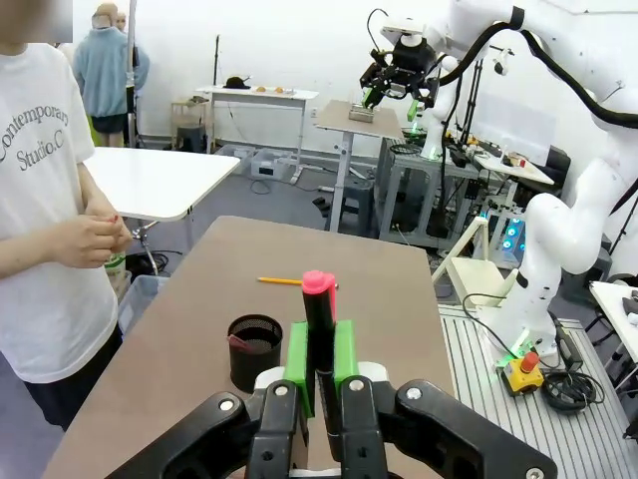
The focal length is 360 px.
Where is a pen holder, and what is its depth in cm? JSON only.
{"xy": [255, 334], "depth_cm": 56.4}
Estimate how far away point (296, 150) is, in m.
4.305
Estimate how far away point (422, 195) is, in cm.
286.4
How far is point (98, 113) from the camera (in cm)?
218.2
